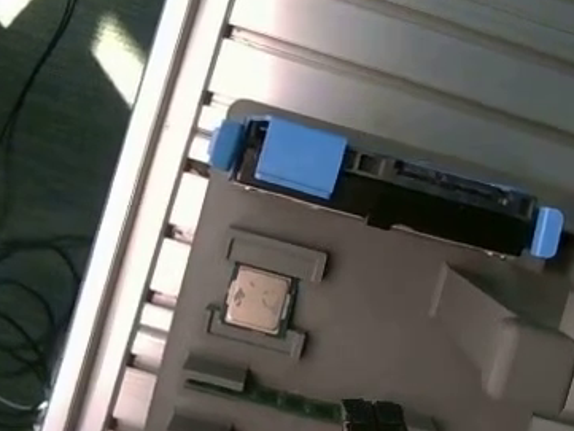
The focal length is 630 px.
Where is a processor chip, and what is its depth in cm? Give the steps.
Location: (256, 295)
Edges: (227, 292), (289, 308)
Apparent span = sqrt((289 - 227)^2 + (308 - 292)^2) = 64 px
True span: about 3.5 cm
Distance = focal length * true span / apparent span = 630 * 3.5 / 64 = 34.5 cm
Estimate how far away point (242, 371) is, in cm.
35.4
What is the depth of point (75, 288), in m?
1.199
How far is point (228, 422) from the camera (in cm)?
36.0
